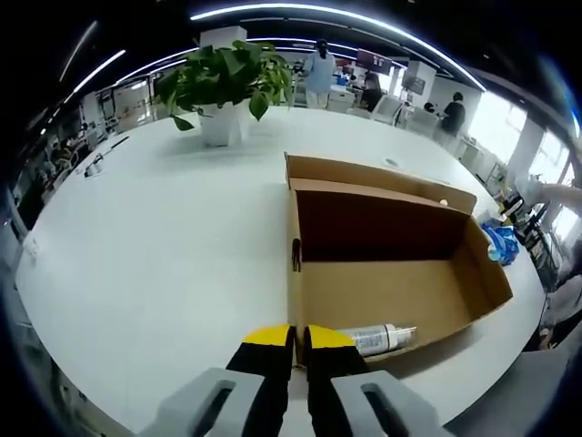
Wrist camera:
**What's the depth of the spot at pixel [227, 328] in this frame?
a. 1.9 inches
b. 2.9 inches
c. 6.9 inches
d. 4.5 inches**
c

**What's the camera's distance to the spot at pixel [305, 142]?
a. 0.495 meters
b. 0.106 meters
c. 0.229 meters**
a

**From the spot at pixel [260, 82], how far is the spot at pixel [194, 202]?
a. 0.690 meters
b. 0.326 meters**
b

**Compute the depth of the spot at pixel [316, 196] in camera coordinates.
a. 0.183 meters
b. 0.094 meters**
a

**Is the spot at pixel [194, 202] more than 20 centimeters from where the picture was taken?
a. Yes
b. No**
a

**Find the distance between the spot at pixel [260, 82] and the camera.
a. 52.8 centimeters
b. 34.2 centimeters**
b

